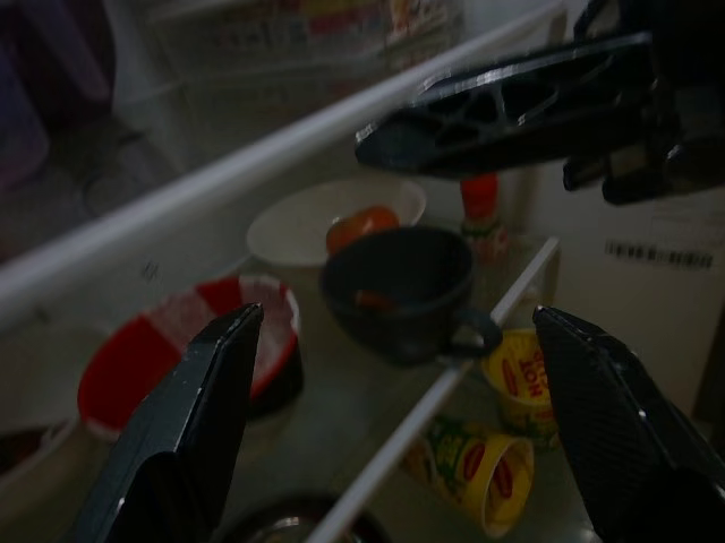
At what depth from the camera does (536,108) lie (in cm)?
11.1

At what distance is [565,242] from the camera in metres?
0.381

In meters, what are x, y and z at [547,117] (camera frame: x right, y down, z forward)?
(0.043, -0.035, 0.109)

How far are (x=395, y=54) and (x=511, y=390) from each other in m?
0.302

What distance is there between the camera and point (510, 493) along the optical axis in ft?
1.298

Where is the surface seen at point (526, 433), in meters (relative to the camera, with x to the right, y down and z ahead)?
(0.142, 0.149, 0.408)

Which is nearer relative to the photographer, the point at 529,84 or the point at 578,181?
the point at 529,84

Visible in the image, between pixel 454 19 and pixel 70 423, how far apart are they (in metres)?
0.342

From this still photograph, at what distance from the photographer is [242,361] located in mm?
90

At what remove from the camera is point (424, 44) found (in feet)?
0.969

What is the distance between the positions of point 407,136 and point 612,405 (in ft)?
0.259

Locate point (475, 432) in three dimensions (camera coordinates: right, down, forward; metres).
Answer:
(0.097, 0.148, 0.409)

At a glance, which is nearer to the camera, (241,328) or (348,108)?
(241,328)

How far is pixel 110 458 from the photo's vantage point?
0.212 feet

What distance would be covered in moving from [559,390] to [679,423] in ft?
0.091

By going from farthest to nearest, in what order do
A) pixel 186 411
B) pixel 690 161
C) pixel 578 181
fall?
pixel 578 181 > pixel 690 161 > pixel 186 411

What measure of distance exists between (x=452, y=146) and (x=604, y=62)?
0.039 metres

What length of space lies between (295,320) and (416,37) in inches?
7.50

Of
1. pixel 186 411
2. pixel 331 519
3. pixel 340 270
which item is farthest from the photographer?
pixel 340 270

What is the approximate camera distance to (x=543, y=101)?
111 millimetres

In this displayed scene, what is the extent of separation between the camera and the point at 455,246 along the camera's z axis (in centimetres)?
30.4

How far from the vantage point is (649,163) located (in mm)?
111
